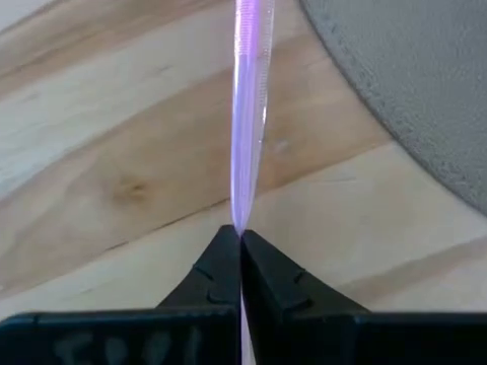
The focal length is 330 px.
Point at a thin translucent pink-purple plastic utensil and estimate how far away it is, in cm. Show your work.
Position in the image: (249, 112)
Edge pixels: (234, 115), (265, 118)
Apparent span = sqrt((265 - 234)^2 + (118 - 115)^2) = 31 px
Actual span ≈ 1.0 cm
Depth = focal length * actual span / apparent span = 330 * 1.0 / 31 = 10.6 cm
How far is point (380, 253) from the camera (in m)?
0.118
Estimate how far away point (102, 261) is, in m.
0.130
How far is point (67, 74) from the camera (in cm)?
11.1
